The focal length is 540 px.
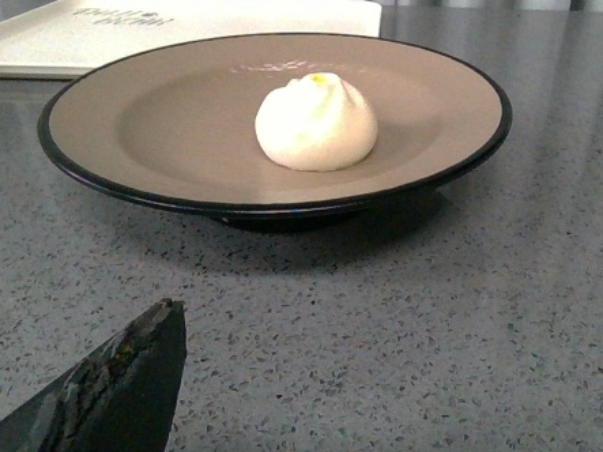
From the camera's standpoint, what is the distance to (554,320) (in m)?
0.20

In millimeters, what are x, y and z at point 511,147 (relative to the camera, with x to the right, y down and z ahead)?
(128, -48, 320)

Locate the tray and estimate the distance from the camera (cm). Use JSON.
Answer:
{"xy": [48, 44], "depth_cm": 52.4}

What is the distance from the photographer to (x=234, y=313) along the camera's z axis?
20.8 cm

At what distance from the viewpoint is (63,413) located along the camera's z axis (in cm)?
7.3

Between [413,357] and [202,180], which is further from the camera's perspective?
[202,180]

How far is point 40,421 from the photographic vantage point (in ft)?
0.23

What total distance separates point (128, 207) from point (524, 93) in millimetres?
299

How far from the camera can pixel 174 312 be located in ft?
0.32

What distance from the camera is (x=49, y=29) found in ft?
1.87

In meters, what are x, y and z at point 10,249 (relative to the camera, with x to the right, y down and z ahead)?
(-0.128, 0.010, 0.250)

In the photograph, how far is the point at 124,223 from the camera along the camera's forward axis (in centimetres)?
26.3

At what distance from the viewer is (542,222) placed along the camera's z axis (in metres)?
0.25

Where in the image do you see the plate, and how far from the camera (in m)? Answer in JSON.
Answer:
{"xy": [155, 128], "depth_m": 0.285}

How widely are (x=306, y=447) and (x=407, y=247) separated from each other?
0.11 metres

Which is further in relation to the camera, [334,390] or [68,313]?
[68,313]

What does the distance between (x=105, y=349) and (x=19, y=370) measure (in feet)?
0.41

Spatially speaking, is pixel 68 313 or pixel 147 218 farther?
pixel 147 218

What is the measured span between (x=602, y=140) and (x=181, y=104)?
0.852ft
